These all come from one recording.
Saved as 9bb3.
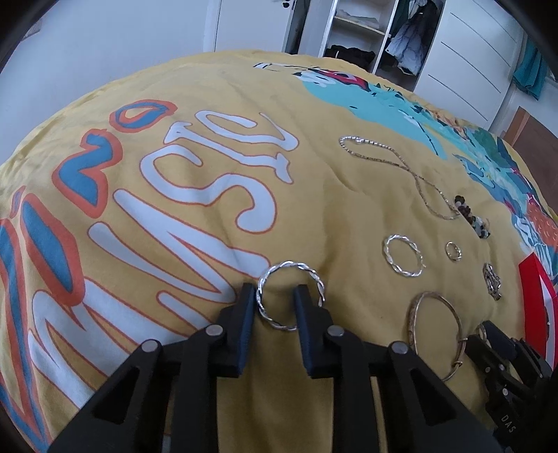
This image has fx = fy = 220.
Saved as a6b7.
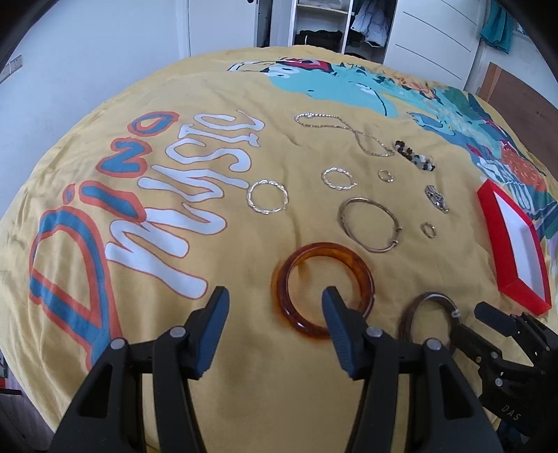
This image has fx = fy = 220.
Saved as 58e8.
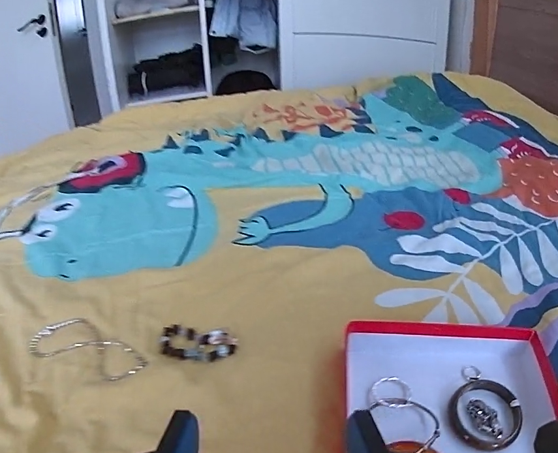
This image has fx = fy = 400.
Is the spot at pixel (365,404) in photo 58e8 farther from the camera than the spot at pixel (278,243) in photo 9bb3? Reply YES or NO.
YES.
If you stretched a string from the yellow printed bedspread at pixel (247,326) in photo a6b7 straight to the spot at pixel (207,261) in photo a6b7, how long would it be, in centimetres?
6 cm.
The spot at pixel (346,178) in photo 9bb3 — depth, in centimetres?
17 cm.
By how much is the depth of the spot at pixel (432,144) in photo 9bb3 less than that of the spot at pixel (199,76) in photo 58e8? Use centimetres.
129 cm.
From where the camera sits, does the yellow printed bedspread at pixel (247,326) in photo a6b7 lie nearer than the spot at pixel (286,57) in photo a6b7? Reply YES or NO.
YES.
